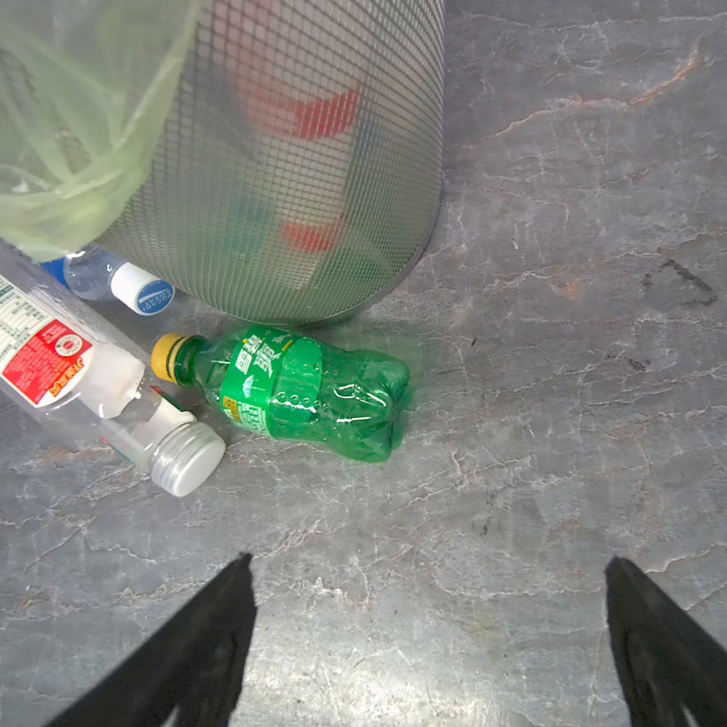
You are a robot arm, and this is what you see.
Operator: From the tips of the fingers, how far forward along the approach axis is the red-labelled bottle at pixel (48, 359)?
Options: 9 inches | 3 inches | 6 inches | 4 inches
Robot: 6 inches
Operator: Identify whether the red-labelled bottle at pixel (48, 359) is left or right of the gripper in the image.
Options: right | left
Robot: left
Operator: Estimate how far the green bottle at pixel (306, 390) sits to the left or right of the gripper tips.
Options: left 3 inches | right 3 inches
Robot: left 3 inches
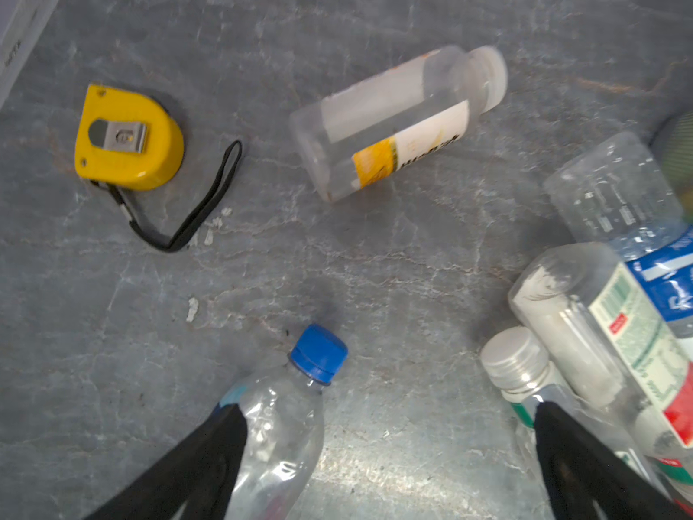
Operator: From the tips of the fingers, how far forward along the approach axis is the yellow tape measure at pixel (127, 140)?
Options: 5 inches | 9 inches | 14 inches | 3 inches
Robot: 5 inches
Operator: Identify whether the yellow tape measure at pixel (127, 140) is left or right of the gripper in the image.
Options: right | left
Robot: left
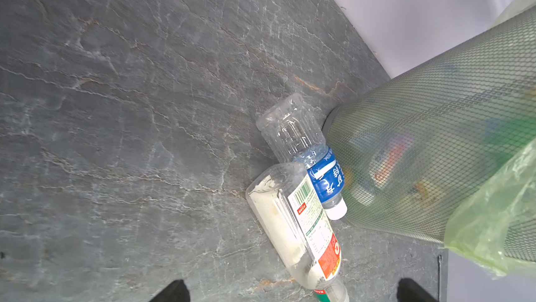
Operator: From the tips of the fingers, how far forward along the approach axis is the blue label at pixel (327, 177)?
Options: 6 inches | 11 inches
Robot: 6 inches
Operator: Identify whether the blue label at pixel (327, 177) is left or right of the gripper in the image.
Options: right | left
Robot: right
